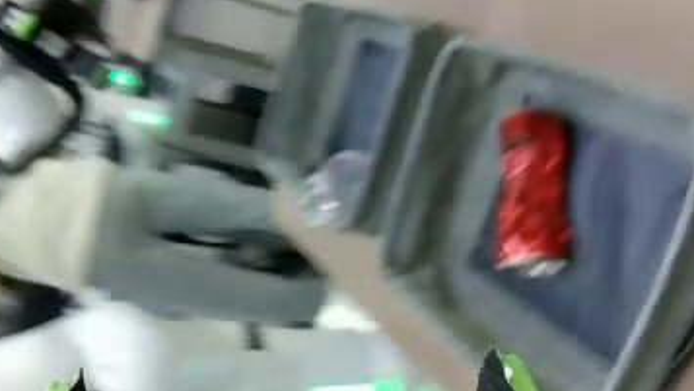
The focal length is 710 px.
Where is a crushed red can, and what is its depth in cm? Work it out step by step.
Position in the image: (531, 214)
Edge pixels: (533, 109), (533, 275)
Size in pixels = 275 - 109 = 166 px
Actual size ≈ 13.1 cm
Distance = focal length * actual size / size in pixels = 710 * 13.1 / 166 = 56.0 cm
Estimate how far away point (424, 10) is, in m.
0.775
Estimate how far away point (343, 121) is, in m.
0.896
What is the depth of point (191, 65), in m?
2.192
